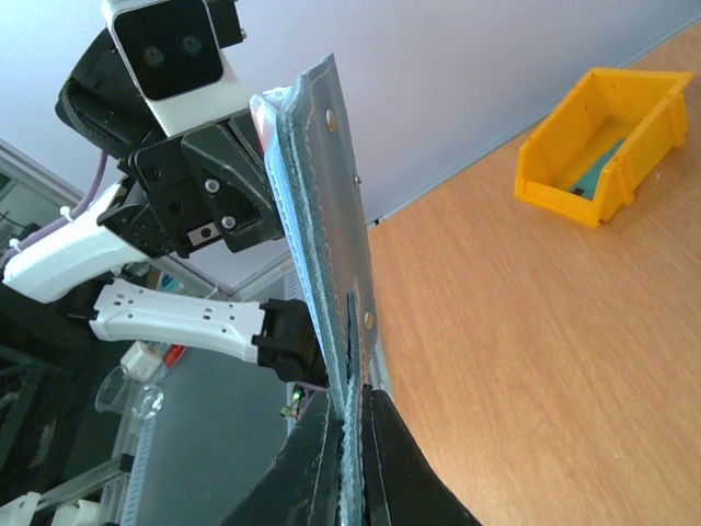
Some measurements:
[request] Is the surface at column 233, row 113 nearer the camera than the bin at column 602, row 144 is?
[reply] yep
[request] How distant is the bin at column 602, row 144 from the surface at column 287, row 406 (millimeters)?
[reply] Looks like 559 millimeters.
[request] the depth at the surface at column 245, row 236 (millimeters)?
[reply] The surface at column 245, row 236 sits about 215 millimeters away.
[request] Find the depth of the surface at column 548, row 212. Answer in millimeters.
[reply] About 553 millimeters from the camera.
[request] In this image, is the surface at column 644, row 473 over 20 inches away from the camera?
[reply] nope
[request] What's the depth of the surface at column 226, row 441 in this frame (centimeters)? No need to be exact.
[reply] That's 68 centimeters.
